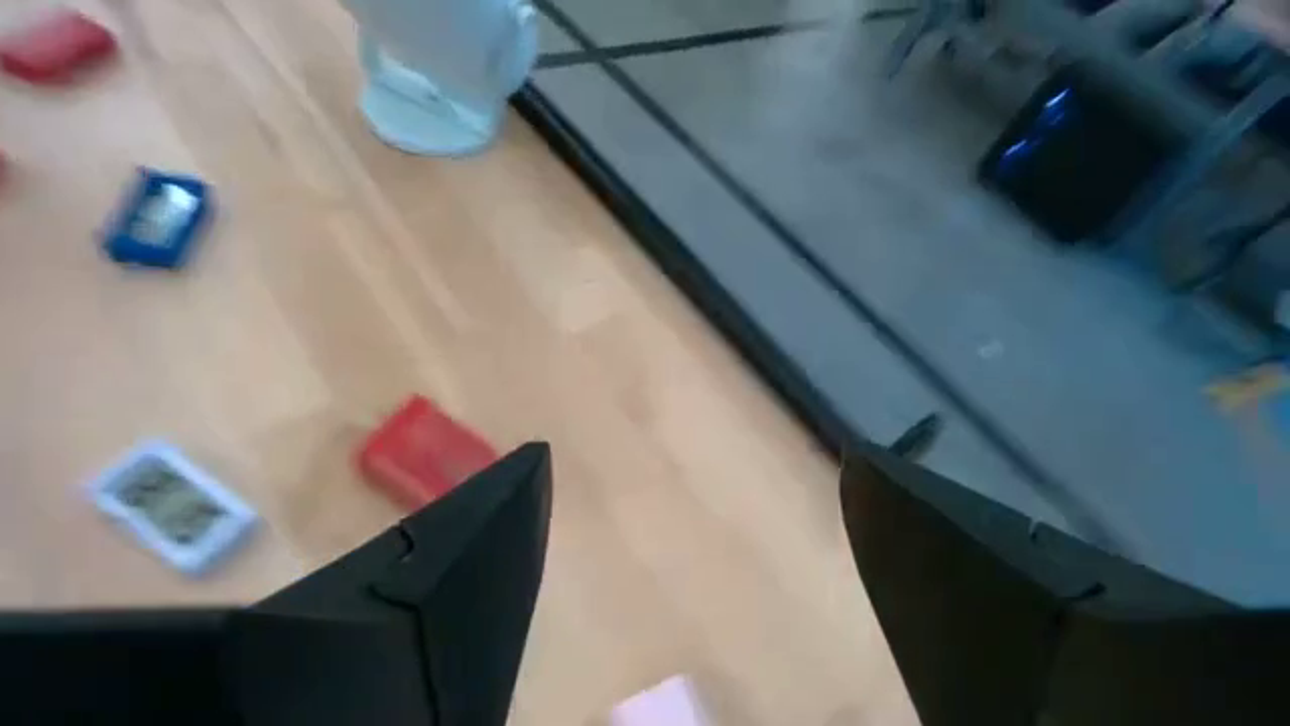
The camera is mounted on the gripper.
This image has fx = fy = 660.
Is the red block near <424, 452>'s center x pixel coordinate greater than the small white charger block near <186, 517>'s? Return JSON.
Answer:
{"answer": "yes"}
If we want the small white charger block near <186, 517> and the red block near <424, 452> less likely to touch, which way should the small white charger block near <186, 517> be nudged sideways in the picture, right or left? Return JSON.
Answer:
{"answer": "left"}
